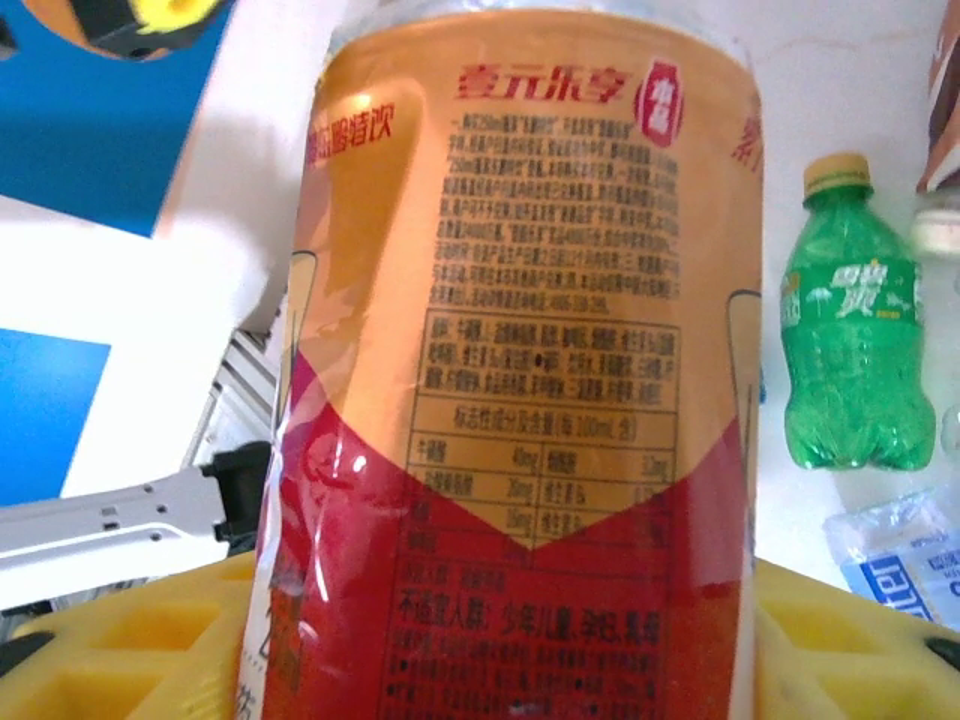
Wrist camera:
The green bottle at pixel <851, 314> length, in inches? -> I'd say 6.2 inches.
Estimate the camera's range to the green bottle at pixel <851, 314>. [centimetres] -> Close to 27.1 centimetres.
